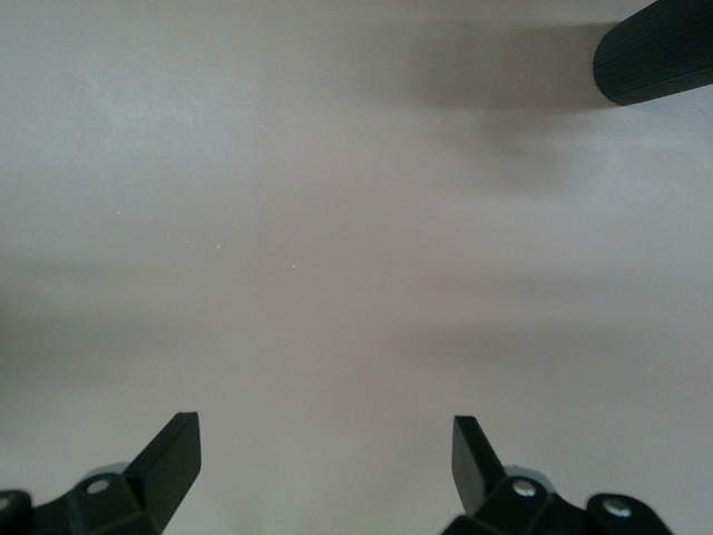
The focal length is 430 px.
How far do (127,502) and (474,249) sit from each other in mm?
507

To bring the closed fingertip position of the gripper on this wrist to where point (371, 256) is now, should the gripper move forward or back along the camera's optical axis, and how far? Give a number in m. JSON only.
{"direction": "forward", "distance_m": 0.397}

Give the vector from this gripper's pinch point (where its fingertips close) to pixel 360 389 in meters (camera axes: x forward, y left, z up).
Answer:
(0.436, -0.012, -0.108)

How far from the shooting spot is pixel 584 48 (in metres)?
0.513

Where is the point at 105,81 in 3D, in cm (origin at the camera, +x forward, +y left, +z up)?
(50.8, 30.3, 22.3)

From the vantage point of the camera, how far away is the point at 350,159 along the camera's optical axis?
1.754 feet

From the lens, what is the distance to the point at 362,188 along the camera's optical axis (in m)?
0.543

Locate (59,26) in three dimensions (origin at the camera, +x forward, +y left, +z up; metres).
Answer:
(0.495, 0.347, 0.281)

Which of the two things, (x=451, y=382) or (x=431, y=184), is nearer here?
(x=431, y=184)

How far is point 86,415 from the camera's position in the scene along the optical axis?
0.598m

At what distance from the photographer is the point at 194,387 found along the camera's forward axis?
593 mm

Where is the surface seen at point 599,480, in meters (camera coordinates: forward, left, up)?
(0.641, -0.361, -0.318)

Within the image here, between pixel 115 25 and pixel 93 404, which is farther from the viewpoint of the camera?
pixel 93 404

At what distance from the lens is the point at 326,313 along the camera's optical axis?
0.576 metres

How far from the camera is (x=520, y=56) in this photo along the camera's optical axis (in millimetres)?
514

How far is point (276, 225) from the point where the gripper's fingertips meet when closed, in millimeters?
413

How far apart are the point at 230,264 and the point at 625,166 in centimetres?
52.2

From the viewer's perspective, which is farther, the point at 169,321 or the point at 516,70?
the point at 169,321

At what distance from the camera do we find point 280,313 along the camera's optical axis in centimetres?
57.4

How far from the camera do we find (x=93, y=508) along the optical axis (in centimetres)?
10.0

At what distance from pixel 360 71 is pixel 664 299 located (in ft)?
1.653

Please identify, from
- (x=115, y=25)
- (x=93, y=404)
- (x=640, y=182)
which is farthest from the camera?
(x=93, y=404)

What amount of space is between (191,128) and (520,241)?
1.438 ft

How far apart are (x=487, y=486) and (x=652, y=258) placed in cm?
58.4

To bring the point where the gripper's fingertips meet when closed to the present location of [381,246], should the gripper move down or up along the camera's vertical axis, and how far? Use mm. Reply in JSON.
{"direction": "up", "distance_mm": 89}

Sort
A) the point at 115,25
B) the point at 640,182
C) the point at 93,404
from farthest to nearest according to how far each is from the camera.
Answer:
the point at 93,404
the point at 640,182
the point at 115,25

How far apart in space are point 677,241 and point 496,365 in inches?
11.40
